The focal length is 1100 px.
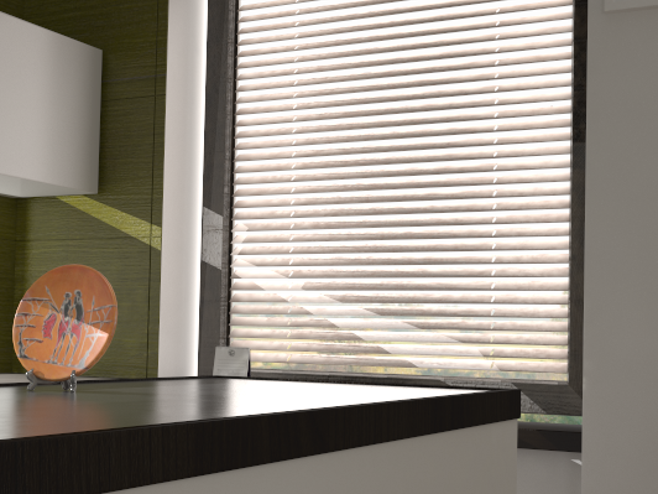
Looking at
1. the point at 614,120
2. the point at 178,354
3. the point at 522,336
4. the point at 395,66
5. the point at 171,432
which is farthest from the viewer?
the point at 395,66

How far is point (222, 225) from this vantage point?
3261mm

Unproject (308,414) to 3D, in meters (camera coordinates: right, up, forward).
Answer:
(-0.02, -0.19, 1.27)

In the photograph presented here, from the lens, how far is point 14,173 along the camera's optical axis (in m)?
2.95

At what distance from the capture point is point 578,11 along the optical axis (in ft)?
9.27

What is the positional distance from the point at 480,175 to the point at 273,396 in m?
11.9

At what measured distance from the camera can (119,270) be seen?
10.6 ft

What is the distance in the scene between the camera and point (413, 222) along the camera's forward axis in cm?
303

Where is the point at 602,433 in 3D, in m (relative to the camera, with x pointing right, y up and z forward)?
(0.61, -0.42, 2.44)

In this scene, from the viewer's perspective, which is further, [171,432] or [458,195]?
[458,195]

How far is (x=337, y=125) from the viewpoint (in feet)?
10.4

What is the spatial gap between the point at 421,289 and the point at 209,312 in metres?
0.67

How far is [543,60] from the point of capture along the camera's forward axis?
2.89 meters

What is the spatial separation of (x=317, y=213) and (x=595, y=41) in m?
0.97

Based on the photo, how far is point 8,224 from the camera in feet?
11.1

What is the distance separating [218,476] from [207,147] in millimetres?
2279

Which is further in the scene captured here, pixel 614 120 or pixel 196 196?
pixel 196 196

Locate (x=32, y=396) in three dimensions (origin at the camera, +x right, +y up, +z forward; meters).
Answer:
(-0.40, -0.20, 1.48)

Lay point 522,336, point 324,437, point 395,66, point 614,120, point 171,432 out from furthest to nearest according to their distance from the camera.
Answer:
1. point 395,66
2. point 522,336
3. point 614,120
4. point 324,437
5. point 171,432

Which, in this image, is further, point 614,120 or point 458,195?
point 458,195

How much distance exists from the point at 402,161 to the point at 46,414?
78.1 inches

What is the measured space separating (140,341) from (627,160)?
1475 millimetres

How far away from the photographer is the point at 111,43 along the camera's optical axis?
10.8 feet
